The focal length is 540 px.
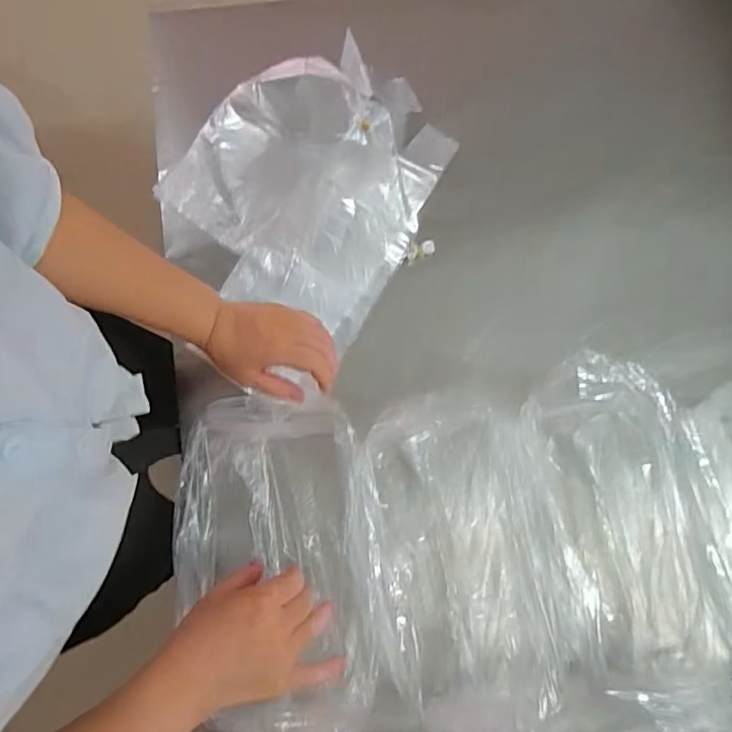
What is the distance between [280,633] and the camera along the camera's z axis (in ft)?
1.341

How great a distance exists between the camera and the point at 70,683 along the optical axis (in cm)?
52.8

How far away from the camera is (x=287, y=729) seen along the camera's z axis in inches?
19.13

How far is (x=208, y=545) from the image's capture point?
1.868 ft

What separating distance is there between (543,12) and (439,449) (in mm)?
744

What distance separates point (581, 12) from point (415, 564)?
88.9 cm

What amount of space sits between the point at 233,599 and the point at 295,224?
1.414ft

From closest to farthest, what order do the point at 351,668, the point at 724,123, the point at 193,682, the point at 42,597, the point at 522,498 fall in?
the point at 42,597, the point at 193,682, the point at 351,668, the point at 522,498, the point at 724,123

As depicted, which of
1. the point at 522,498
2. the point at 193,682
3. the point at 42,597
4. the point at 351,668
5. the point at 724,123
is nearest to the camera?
the point at 42,597

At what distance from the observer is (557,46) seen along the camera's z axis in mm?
942

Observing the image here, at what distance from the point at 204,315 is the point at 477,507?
37.5 cm

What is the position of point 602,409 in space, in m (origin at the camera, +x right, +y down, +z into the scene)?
(0.283, 0.053, 0.667)

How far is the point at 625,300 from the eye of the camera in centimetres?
71.1

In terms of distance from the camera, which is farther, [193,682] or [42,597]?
[193,682]

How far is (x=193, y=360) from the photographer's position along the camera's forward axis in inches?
29.62

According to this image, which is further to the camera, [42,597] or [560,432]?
[560,432]

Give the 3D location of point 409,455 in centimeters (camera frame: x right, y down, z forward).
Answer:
(4.9, 10.4, 62.6)

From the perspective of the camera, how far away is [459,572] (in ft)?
1.985

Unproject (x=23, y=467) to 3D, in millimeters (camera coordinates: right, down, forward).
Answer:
(-169, 50, 257)

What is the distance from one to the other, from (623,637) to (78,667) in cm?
58.8

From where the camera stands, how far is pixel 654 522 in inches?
25.27

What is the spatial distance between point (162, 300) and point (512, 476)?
1.407 ft

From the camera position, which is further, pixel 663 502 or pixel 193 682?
pixel 663 502
